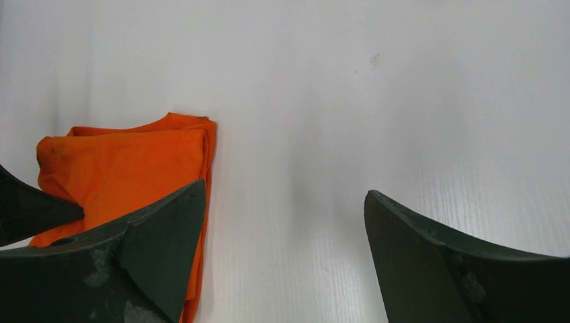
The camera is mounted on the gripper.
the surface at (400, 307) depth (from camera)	101 millimetres.
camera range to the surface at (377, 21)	284 millimetres.
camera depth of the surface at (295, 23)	310 millimetres.
